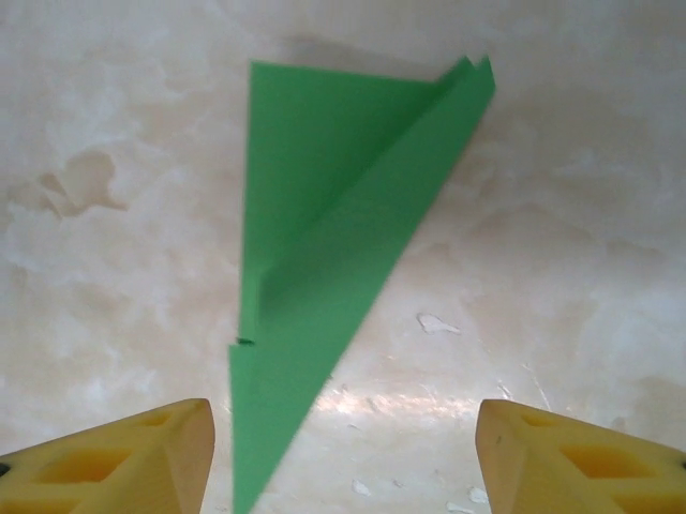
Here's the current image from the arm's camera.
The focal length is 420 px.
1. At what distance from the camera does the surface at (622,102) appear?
Around 0.135 m
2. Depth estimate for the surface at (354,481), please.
Around 0.177 m
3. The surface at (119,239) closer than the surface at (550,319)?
No
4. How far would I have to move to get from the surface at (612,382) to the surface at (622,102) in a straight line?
Around 0.096 m
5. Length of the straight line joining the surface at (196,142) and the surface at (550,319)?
Around 0.150 m
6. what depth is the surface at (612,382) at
Around 0.149 m
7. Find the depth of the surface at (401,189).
Around 0.150 m
